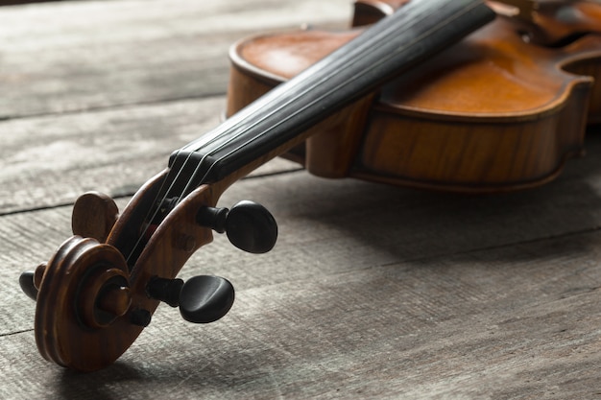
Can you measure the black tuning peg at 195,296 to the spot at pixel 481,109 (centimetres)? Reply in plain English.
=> The distance of the black tuning peg at 195,296 from the spot at pixel 481,109 is about 26.1 cm.
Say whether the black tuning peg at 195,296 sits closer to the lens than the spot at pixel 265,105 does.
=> Yes
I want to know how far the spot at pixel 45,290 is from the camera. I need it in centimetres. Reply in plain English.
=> Along the camera's viewing axis, the spot at pixel 45,290 is 61.6 cm out.
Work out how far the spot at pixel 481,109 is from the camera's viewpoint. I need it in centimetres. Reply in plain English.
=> In this image, the depth of the spot at pixel 481,109 is roughly 83.5 cm.
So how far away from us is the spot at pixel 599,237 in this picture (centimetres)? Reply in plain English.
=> The spot at pixel 599,237 sits 85.4 cm from the camera.
